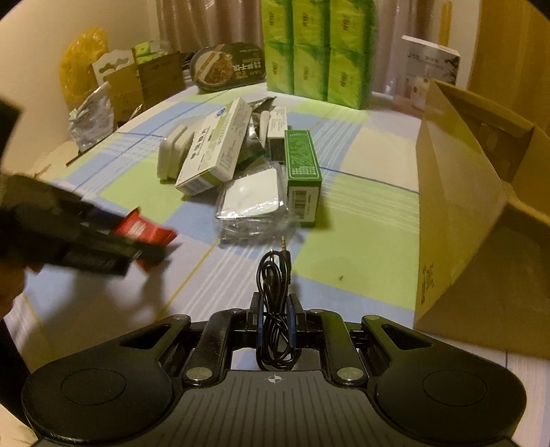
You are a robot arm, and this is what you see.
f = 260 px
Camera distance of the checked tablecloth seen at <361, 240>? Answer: 22.7 centimeters.
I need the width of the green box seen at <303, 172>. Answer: 2.9 centimeters.
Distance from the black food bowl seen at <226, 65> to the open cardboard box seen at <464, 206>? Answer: 63.4 centimeters.
